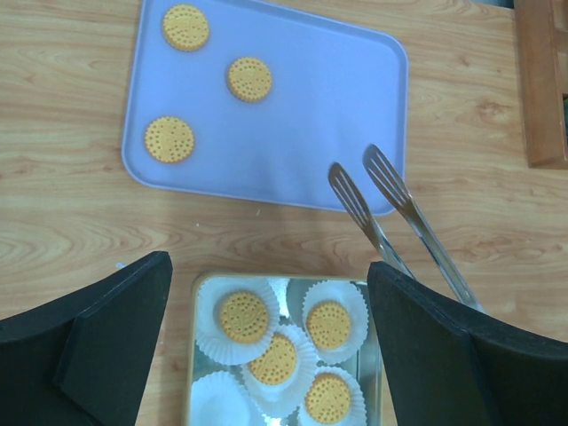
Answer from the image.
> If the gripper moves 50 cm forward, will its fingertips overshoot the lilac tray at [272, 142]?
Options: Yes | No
Yes
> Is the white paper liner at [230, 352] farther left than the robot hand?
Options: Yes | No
Yes
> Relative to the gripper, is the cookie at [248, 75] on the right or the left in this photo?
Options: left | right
left
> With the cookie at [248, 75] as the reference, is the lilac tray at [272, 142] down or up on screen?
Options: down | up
down
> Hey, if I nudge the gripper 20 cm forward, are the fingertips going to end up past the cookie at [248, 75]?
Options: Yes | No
No
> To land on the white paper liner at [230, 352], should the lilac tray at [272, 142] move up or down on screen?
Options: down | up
down
